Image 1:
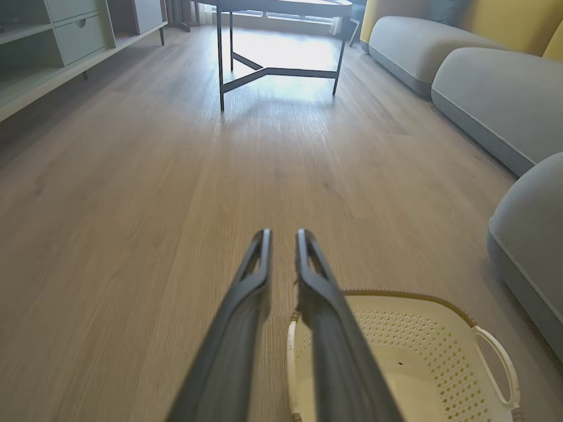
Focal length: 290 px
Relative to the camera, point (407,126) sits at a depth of one hundred thirty-nine centimetres.
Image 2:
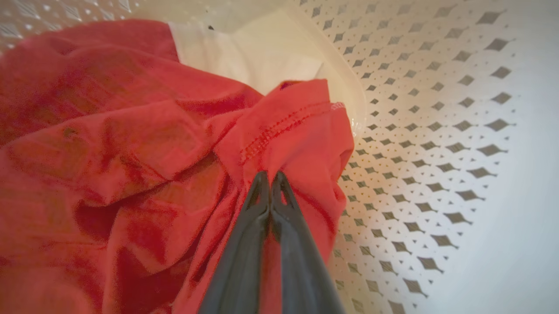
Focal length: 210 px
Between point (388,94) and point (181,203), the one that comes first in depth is point (181,203).
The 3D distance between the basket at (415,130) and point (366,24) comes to seven centimetres.
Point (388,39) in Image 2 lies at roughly thirteen centimetres from the camera.
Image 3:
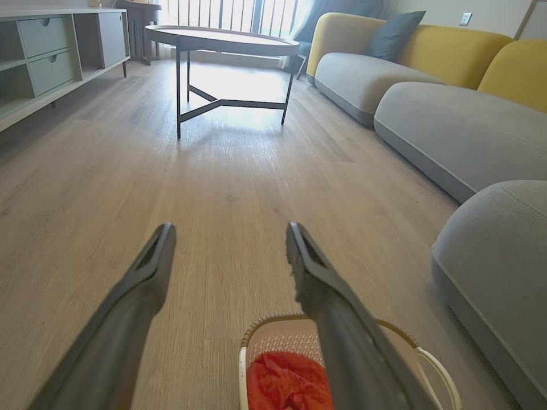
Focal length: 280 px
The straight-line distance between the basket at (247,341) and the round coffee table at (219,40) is one hundred seventeen centimetres.
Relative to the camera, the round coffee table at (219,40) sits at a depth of one hundred fourteen centimetres.
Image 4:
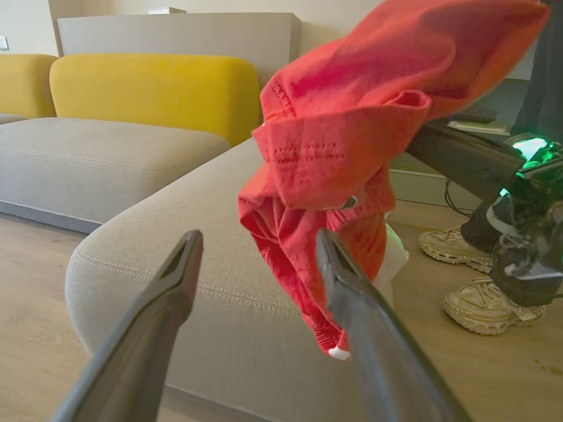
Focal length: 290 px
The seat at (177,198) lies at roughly sixty centimetres from the camera.
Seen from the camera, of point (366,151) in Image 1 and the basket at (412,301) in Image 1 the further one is point (366,151) in Image 1.
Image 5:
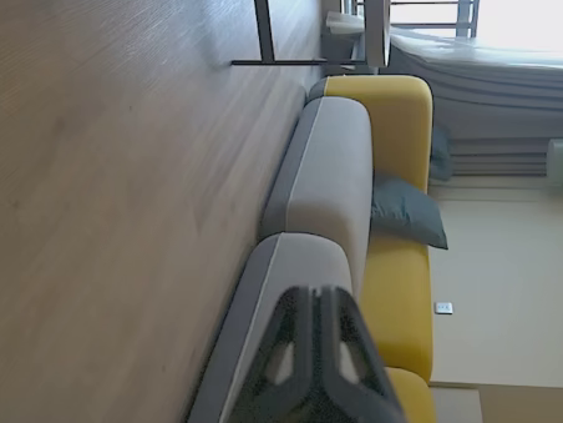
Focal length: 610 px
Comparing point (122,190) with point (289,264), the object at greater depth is point (289,264).
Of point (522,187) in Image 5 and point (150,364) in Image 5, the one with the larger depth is point (522,187) in Image 5.
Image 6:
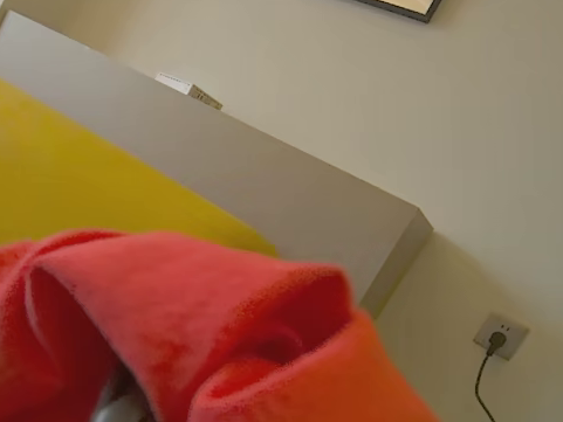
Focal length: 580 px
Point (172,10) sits one hundred eighty-seven centimetres from the camera.
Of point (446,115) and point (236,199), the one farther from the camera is point (446,115).
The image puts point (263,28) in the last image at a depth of one hundred seventy-three centimetres.
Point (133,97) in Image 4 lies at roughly one hundred thirty-four centimetres from the camera.
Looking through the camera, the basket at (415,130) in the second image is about thirteen centimetres away.
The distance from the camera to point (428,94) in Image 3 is one hundred thirty-nine centimetres.
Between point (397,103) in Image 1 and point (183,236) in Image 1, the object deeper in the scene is point (397,103) in Image 1.
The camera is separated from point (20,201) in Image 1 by eighty-two centimetres.
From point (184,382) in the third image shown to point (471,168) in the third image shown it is one hundred nineteen centimetres.
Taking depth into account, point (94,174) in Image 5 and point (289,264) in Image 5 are ninety centimetres apart.
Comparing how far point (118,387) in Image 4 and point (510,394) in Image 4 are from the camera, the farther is point (510,394) in Image 4.
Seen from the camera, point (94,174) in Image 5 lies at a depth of one hundred four centimetres.
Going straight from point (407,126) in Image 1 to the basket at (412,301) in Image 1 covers one hundred fifteen centimetres.
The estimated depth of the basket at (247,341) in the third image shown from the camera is forty-three centimetres.
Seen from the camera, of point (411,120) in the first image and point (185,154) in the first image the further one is point (411,120) in the first image.
